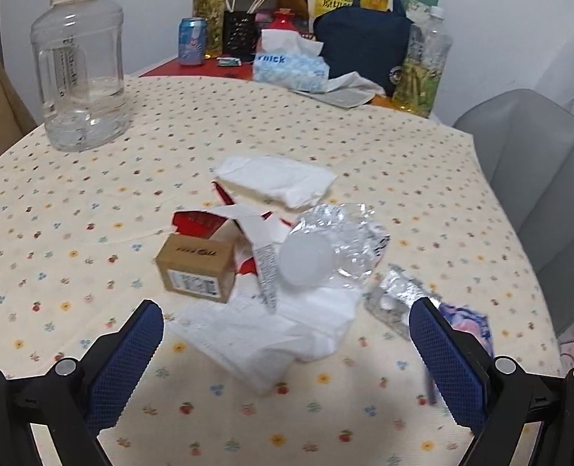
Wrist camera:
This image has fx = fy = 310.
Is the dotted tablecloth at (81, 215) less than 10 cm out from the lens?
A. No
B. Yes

A. No

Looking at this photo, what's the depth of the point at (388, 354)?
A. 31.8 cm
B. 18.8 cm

B. 18.8 cm

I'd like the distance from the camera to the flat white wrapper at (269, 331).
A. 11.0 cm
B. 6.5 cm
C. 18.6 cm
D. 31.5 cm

C. 18.6 cm

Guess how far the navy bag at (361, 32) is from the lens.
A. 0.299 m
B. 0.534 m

B. 0.534 m

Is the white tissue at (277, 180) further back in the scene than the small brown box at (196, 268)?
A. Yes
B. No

A. Yes

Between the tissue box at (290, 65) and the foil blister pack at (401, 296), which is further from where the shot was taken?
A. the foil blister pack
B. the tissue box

B. the tissue box

